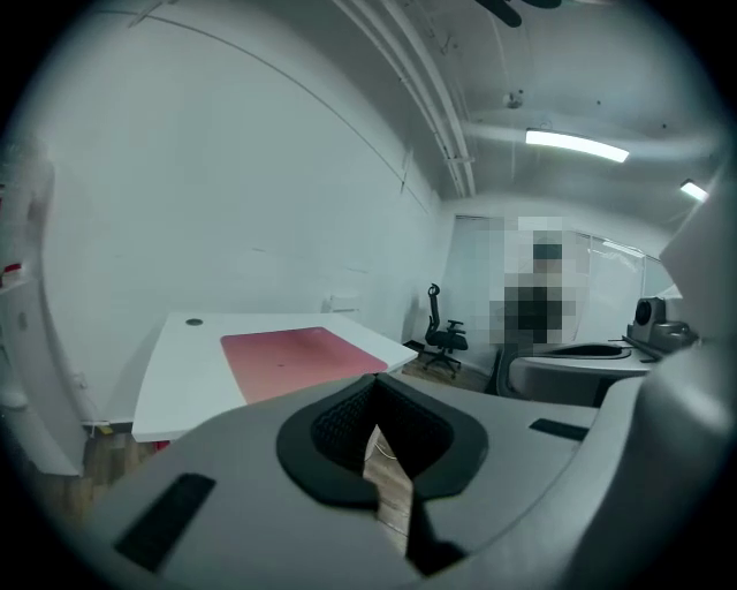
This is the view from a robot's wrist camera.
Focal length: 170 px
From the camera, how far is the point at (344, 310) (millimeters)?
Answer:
1385 mm
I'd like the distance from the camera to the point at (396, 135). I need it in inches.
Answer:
57 in
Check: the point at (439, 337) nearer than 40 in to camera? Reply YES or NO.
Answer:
NO
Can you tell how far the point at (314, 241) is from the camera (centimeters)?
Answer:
108 cm
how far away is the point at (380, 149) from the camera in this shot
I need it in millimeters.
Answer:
1323 mm
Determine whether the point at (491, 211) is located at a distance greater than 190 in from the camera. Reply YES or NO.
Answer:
NO
